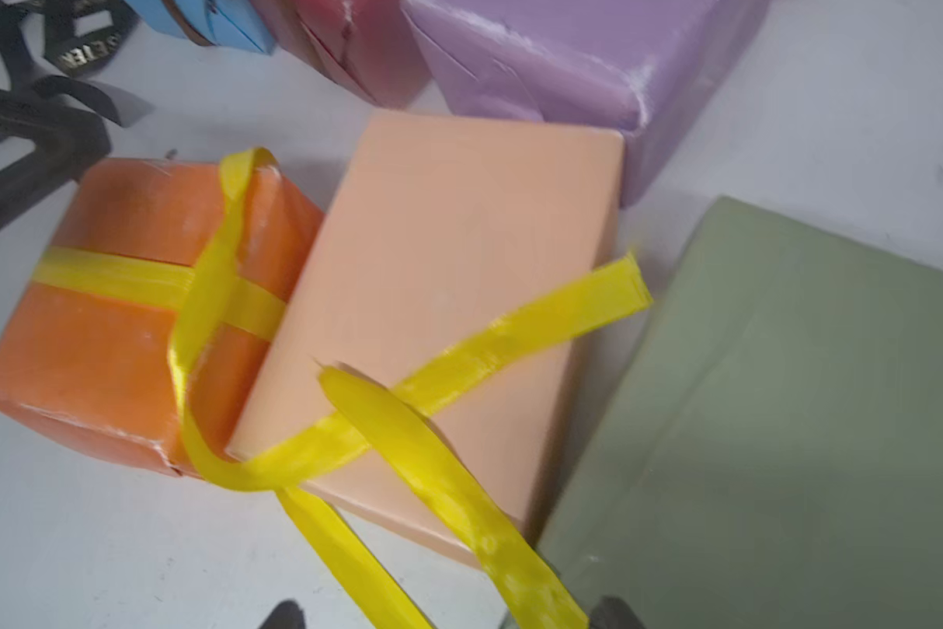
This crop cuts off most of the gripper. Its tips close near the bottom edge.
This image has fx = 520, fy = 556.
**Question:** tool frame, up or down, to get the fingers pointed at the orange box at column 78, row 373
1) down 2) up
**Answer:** 1

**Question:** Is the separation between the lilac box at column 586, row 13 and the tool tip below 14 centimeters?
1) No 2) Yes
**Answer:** 1

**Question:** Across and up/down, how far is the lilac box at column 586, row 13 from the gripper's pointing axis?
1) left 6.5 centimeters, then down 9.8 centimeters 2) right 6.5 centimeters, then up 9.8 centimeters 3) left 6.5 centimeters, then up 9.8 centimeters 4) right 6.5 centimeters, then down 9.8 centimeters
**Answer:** 2

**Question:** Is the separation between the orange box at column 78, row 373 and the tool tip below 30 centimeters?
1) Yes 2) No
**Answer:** 1

